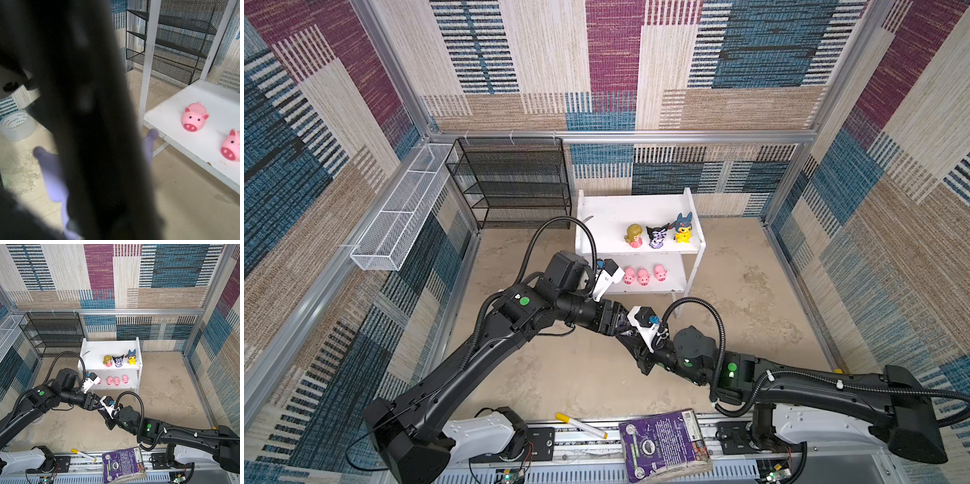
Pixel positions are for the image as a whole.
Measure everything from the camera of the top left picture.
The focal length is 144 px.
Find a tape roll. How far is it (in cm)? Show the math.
Location: (17, 126)
Edges: (7, 115), (28, 136)
Size in pixels = sqrt((28 - 7)**2 + (136 - 115)**2) = 30 px
Real size ~ 10.4 cm
Depth = focal length * real size / size in pixels = 144 * 10.4 / 30 = 49.9 cm
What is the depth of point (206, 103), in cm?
26.6
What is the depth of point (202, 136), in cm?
21.2
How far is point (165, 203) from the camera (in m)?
0.303
